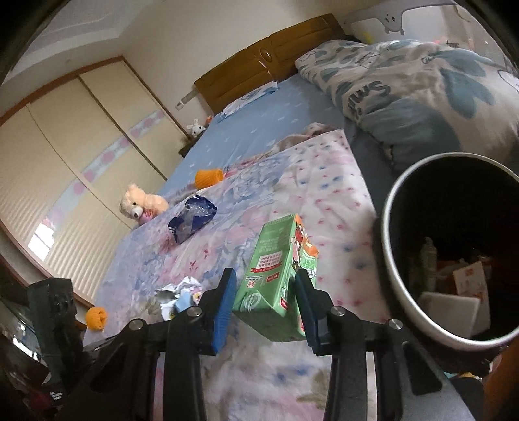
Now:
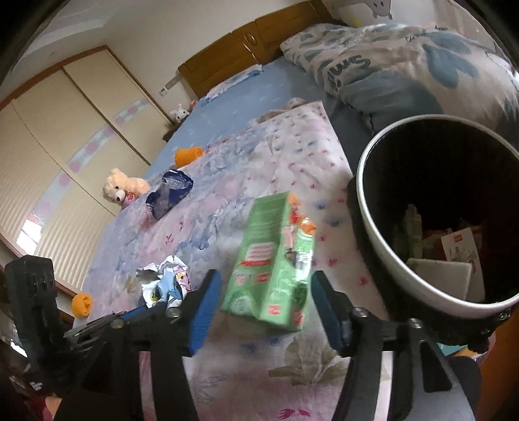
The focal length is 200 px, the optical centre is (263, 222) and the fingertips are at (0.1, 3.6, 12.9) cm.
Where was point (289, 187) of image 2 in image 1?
[316, 225]
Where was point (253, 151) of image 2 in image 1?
[278, 181]
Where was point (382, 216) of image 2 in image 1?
[401, 250]
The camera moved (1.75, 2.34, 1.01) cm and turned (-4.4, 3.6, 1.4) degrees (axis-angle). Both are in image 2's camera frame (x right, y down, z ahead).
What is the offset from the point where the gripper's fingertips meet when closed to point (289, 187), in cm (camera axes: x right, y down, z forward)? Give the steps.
Same point in image 1: (316, 225)
Lens distortion: small
Without the rotation = (316, 225) rotated by (4.4, -3.6, -1.4) degrees = (303, 209)
Disparity in y = 209 - 187 = 22 px
Pixels from centre = 209 - 222 = -13 px
Depth = (focal length * move down - pixels from centre * move ahead) / disparity = (200 * 2.34 - (-13) * 1.01) / 22 = (468 - (-13.13)) / 22 = 481.13 / 22 = 21.9 cm
Right of the camera = (x - centre x) * depth / focal length = (289 - 263) * 21.9 / 200 = 2.8 cm
Down from the camera = (y - centre y) * depth / focal length = (187 - 222) * 21.9 / 200 = -3.8 cm
Offset = (right, down, depth) - fingertips = (2.8, -3.8, 21.9) - (0.1, 3.6, 12.9) = (2.7, -7.4, 9.0) cm
Between the fingers? no
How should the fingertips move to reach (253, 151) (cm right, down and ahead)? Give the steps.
Same point in image 1: (278, 181)
Lens distortion: too large to triangulate
Depth by eye ≈ 30.7 cm
Right of the camera ≈ -1.7 cm
Down from the camera ≈ -11.4 cm
Offset = (right, down, depth) - fingertips = (-1.7, -11.4, 30.7) - (0.1, 3.6, 12.9) = (-1.8, -15.0, 17.8) cm
Between the fingers? no
